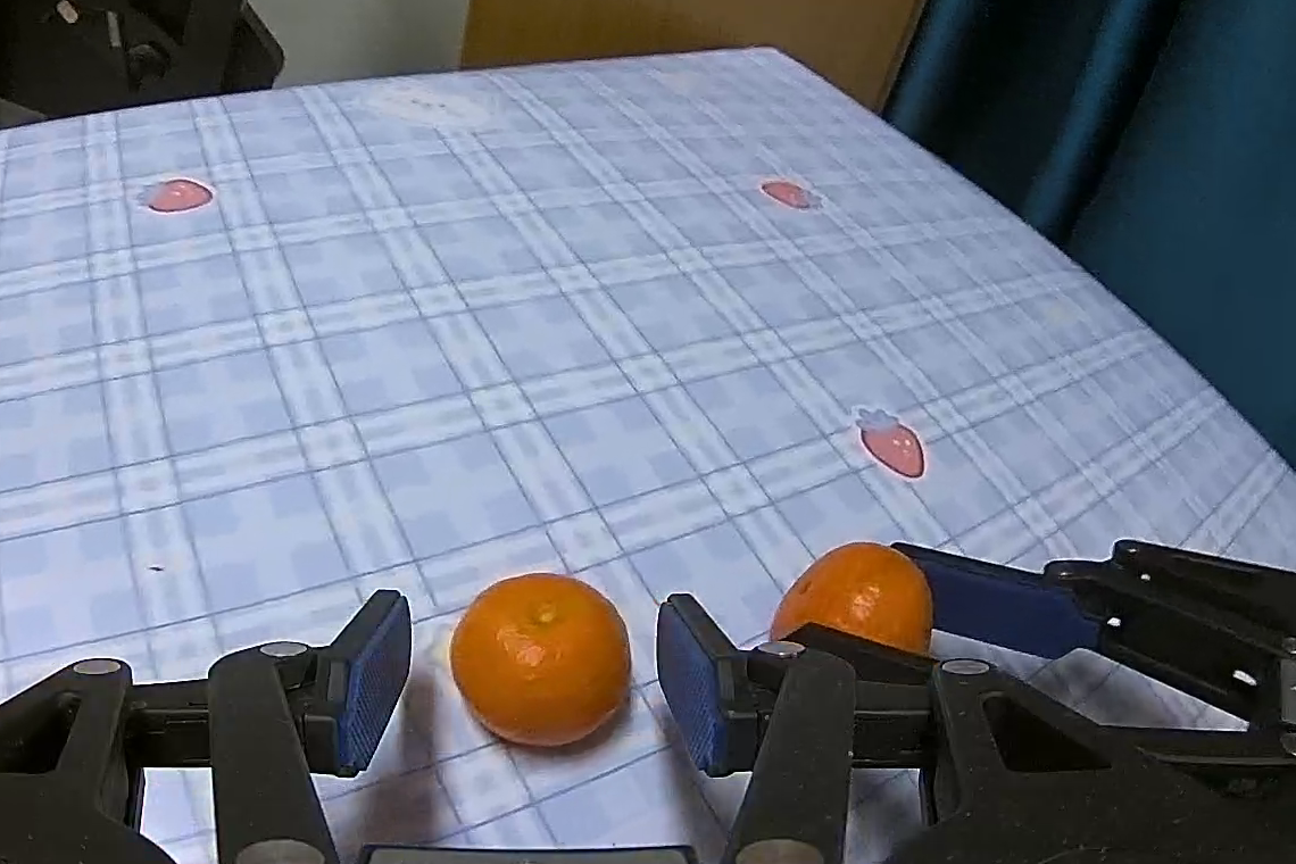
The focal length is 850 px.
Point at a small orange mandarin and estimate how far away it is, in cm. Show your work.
Pixel: (541, 661)
Opposite edges: (450, 660), (630, 660)
Span in pixels = 630 − 450 = 180 px
Actual span ≈ 3.5 cm
Depth = focal length × actual span ÷ span in pixels = 850 × 3.5 ÷ 180 = 16.5 cm
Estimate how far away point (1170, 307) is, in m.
0.434
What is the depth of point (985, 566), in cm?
16.7
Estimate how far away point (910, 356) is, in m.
0.296
